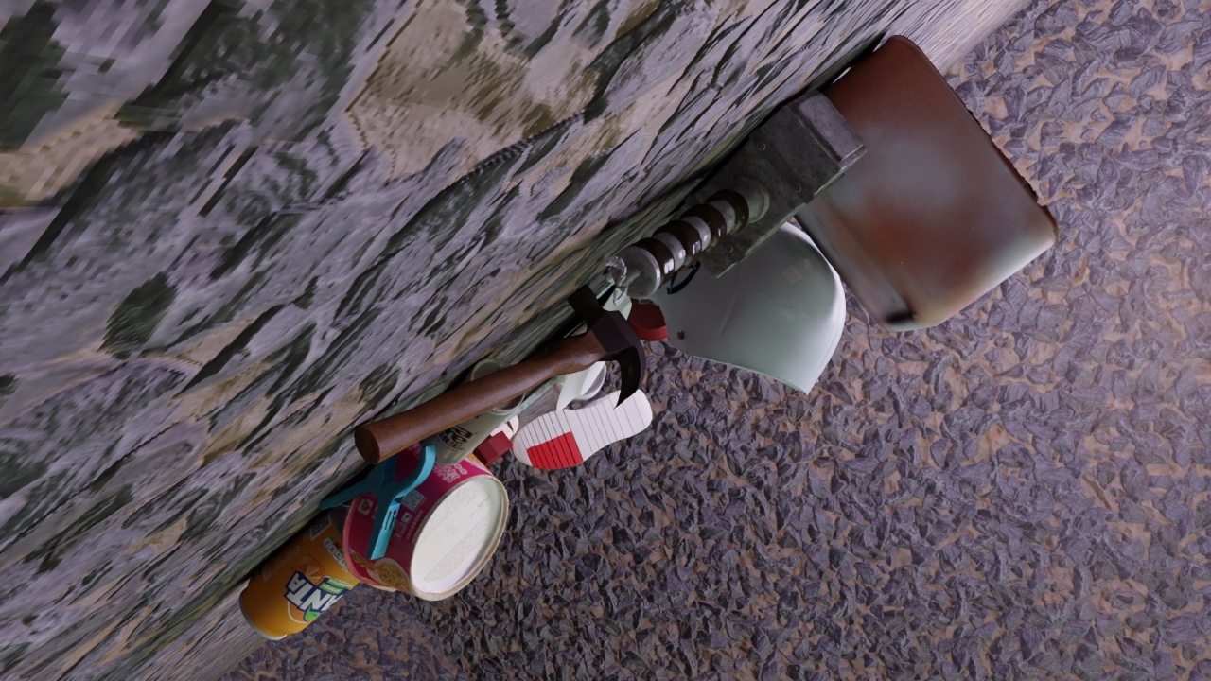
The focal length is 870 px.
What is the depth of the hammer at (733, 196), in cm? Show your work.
Edges: (630, 298), (842, 115)
Real size across the line of sight ≈ 23.1 cm
Apparent size = √((842 − 630)² + (298 − 115)²) = 280 px
Depth = focal length × real size ÷ apparent size = 870 × 23.1 ÷ 280 = 71.8 cm
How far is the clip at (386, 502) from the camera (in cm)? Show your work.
Edges: (433, 445), (370, 559)
Real size across the line of sight ≈ 12.2 cm
Apparent size = √((433 − 370)² + (559 − 445)²) = 130 px
Depth = focal length × real size ÷ apparent size = 870 × 12.2 ÷ 130 = 81.6 cm
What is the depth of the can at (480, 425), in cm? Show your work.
Edges: (503, 363), (439, 465)
Real size across the line of sight ≈ 11.2 cm
Apparent size = √((503 − 439)² + (465 − 363)²) = 120 px
Depth = focal length × real size ÷ apparent size = 870 × 11.2 ÷ 120 = 81.2 cm
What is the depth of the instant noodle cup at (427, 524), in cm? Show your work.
Edges: (342, 529), (504, 528)
Real size across the line of sight ≈ 16.6 cm
Apparent size = √((504 − 342)² + (529 − 528)²) = 162 px
Depth = focal length × real size ÷ apparent size = 870 × 16.6 ÷ 162 = 89.1 cm
